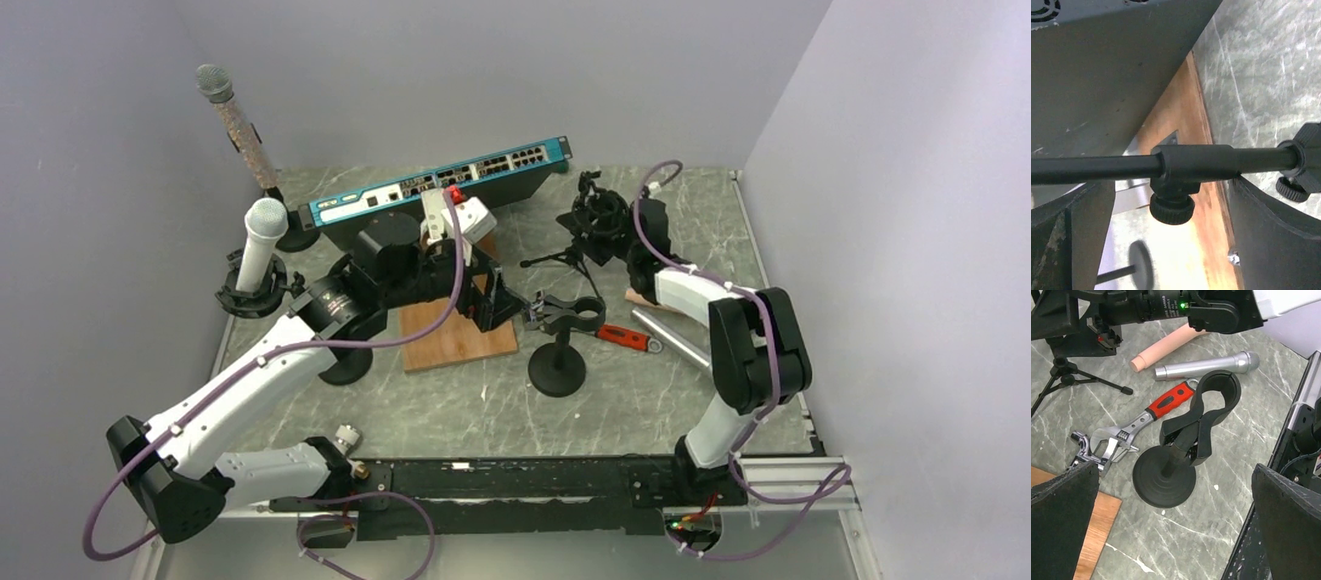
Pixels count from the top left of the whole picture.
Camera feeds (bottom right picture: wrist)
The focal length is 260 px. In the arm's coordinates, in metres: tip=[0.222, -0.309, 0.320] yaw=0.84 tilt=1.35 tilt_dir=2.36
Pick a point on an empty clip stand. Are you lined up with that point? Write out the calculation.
Empty clip stand: at (1184, 447)
Going straight down, the gripper lands at: (1136, 529)
Gap right in the picture: about 0.022 m
Gap up in the picture: about 0.046 m
Picture right, in the arm's axes = (cos(yaw), sin(yaw)) = (cos(0.84), sin(0.84)) = (0.667, 0.745)
Picture up, in the arm's axes = (-sin(yaw), cos(yaw)) = (-0.745, 0.667)
Move = gap right * picture right + gap up * picture up = 0.022 * (0.667, 0.745) + 0.046 * (-0.745, 0.667) = (-0.020, 0.047) m
Goal = tip + move = (0.222, -0.309) + (-0.020, 0.047) = (0.202, -0.262) m
Distance to move = sqrt((-0.020)^2 + 0.047^2) = 0.051 m
Lined up (within 0.02 m)? 0.051 >= 0.02, so no
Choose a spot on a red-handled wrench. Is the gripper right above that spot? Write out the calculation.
Red-handled wrench: at (1135, 425)
Going straight down, the gripper lands at: (1136, 529)
Gap right in the picture: about -0.020 m
Gap up in the picture: about 0.175 m
Picture right, in the arm's axes = (cos(yaw), sin(yaw)) = (cos(0.84), sin(0.84)) = (0.667, 0.745)
Picture up, in the arm's axes = (-sin(yaw), cos(yaw)) = (-0.745, 0.667)
Move = gap right * picture right + gap up * picture up = -0.020 * (0.667, 0.745) + 0.175 * (-0.745, 0.667) = (-0.144, 0.102) m
Goal = tip + move = (0.222, -0.309) + (-0.144, 0.102) = (0.078, -0.207) m
Distance to move = sqrt((-0.144)^2 + 0.102^2) = 0.176 m
Lined up (within 0.02 m)? 0.176 >= 0.02, so no
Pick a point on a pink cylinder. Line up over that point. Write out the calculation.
Pink cylinder: at (1163, 347)
Going straight down, the gripper lands at: (1136, 529)
Gap right in the picture: about 0.019 m
Gap up in the picture: about 0.352 m
Picture right, in the arm's axes = (cos(yaw), sin(yaw)) = (cos(0.84), sin(0.84)) = (0.667, 0.745)
Picture up, in the arm's axes = (-sin(yaw), cos(yaw)) = (-0.745, 0.667)
Move = gap right * picture right + gap up * picture up = 0.019 * (0.667, 0.745) + 0.352 * (-0.745, 0.667) = (-0.250, 0.249) m
Goal = tip + move = (0.222, -0.309) + (-0.250, 0.249) = (-0.028, -0.060) m
Distance to move = sqrt((-0.250)^2 + 0.249^2) = 0.353 m
Lined up before moving (within 0.02 m)? 0.353 >= 0.02, so no
